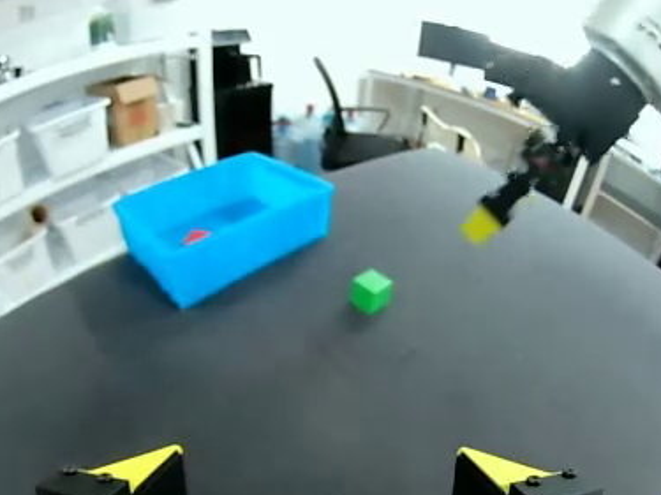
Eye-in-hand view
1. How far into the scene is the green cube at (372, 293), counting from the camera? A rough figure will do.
364 mm
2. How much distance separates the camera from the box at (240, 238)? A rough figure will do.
381 mm
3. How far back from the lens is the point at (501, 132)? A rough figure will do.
2779 mm
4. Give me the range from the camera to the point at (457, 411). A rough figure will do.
285 mm
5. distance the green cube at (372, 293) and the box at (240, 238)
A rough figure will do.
147 mm
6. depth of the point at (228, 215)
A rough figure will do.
517 mm
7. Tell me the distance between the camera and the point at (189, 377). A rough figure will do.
291 mm
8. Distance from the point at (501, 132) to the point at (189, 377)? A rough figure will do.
3125 mm
